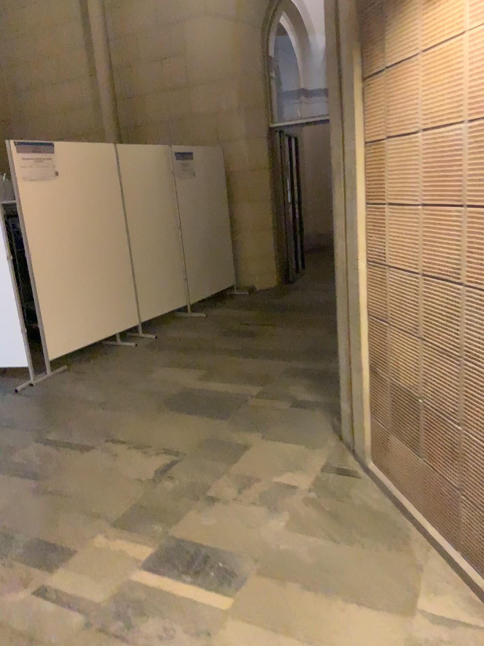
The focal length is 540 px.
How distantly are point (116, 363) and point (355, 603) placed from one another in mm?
3316

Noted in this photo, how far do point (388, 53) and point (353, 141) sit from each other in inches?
17.7

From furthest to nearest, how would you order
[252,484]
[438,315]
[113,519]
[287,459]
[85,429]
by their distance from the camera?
1. [85,429]
2. [287,459]
3. [252,484]
4. [113,519]
5. [438,315]

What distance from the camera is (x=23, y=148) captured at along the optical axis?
419 centimetres

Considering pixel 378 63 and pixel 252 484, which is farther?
pixel 252 484

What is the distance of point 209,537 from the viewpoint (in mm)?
2301

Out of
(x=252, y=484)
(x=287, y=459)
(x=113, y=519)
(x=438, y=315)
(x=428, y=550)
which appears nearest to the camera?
(x=438, y=315)

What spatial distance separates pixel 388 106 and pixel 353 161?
1.28ft

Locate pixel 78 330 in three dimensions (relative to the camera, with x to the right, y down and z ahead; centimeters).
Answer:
(-146, 13, 482)

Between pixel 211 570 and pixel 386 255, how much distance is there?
1.46 metres

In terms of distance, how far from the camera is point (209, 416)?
11.5 ft

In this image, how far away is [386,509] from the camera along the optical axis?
7.78 ft

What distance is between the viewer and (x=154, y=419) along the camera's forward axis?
3549mm

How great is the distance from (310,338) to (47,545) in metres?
3.13

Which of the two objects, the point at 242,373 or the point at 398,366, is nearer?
the point at 398,366

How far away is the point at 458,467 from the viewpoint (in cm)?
191

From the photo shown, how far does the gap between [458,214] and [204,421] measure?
221cm

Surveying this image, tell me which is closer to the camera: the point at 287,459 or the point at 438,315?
the point at 438,315

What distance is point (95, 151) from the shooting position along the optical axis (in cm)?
498

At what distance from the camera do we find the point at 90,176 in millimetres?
4953

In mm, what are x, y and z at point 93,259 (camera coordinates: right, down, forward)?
(-1374, -521, 4992)

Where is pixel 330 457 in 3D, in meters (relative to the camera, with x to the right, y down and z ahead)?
(0.48, 0.75, 2.88)

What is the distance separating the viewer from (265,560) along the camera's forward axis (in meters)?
2.13
